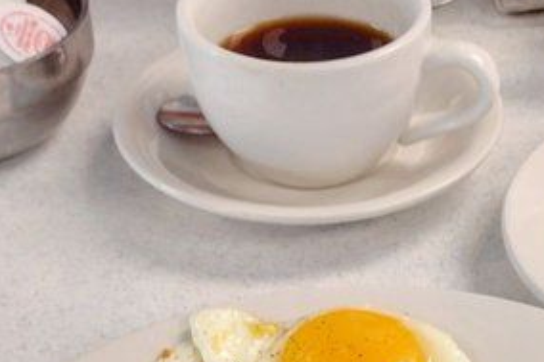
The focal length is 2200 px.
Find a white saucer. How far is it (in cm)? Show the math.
Pixel: (267, 198)
Edges: (121, 152), (470, 171)
Span in pixels = sqrt((470 - 121)^2 + (171 - 152)^2) = 350 px
True span: about 12.9 cm
Depth = focal length * true span / span in pixels = 2200 * 12.9 / 350 = 81.1 cm
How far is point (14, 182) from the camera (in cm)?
83.6
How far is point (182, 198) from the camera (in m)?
0.789
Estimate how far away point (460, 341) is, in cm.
71.3
